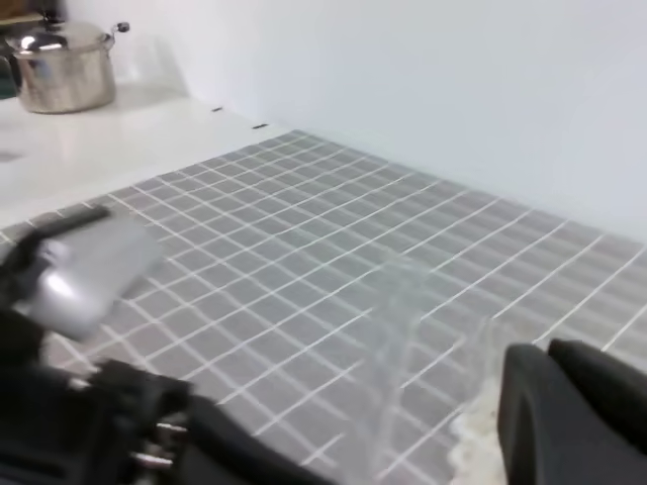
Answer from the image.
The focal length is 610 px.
**Question:** Could you check if the spot at pixel x=208, y=49 is closer to the camera than 2000 mm?
Options: Yes | No
**Answer:** Yes

**Question:** The spot at pixel x=166, y=194 is how far from the camera?
Options: 879 mm | 2565 mm | 1502 mm
**Answer:** 879 mm

**Question:** Depth to the spot at pixel x=284, y=215, please.
Options: 448 mm | 247 mm | 814 mm
**Answer:** 814 mm

